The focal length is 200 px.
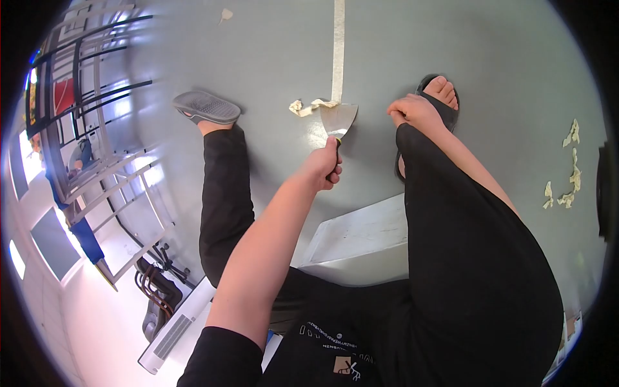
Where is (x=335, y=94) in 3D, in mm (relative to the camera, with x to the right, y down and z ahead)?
(61, -235, 440)

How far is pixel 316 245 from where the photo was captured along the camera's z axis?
553 mm

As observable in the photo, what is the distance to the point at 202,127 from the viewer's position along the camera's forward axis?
0.546 m

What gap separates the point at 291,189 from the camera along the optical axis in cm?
32.9

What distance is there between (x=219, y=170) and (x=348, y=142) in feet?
1.216

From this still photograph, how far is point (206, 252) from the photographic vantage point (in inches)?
18.24

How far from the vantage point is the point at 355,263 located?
40.7 centimetres

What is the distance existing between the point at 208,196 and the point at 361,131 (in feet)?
1.489

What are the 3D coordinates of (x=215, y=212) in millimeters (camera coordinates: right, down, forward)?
(-259, 60, 498)

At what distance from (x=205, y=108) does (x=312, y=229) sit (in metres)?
0.524

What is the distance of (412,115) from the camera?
0.286 m

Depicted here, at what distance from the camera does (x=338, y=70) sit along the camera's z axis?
0.404m

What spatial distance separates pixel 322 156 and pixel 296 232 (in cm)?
15.7

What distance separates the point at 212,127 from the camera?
0.544 metres

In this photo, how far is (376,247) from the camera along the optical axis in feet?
1.283

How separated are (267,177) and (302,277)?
327 mm

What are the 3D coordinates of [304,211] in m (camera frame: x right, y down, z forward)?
(-0.010, 0.034, 0.337)
